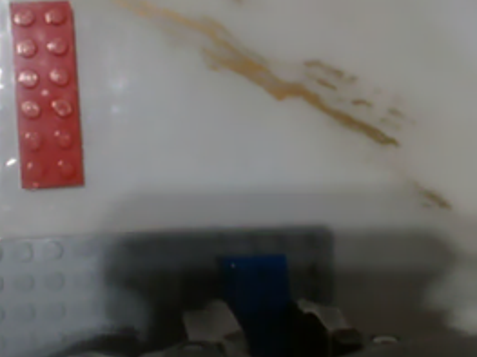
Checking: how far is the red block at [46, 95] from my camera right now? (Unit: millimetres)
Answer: 215 mm.
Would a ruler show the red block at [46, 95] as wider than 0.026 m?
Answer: No.
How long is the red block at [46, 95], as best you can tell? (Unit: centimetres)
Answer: 5 cm.
